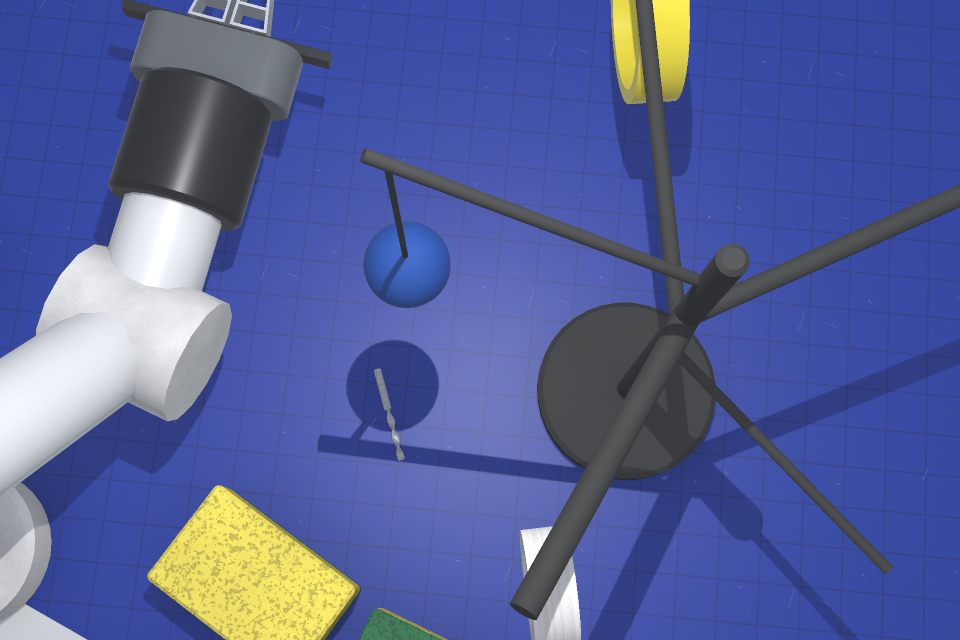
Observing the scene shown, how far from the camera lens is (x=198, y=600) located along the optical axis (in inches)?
26.17

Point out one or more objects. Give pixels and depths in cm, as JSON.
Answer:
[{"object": "ball", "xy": [410, 271], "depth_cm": 52.7}, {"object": "sponge", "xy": [251, 575], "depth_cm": 66.8}]

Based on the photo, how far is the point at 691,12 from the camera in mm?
784

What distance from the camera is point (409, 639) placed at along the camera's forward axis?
665 millimetres

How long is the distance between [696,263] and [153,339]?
1.102ft

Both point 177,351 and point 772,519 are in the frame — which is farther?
point 772,519

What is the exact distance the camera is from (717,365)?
0.734 meters

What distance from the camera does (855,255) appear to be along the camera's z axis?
75.0 centimetres

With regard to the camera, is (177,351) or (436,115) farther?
(436,115)

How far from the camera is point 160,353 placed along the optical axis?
60.5 cm

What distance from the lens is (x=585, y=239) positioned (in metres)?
0.440

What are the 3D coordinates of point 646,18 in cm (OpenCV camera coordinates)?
(7.7, -13.9, 54.9)

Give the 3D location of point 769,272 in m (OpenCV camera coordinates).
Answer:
(0.126, -0.021, 0.519)

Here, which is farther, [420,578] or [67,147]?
[67,147]

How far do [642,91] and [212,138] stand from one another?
0.738ft

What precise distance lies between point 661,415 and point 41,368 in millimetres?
350

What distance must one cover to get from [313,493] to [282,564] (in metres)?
0.058

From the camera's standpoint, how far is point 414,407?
0.727 meters
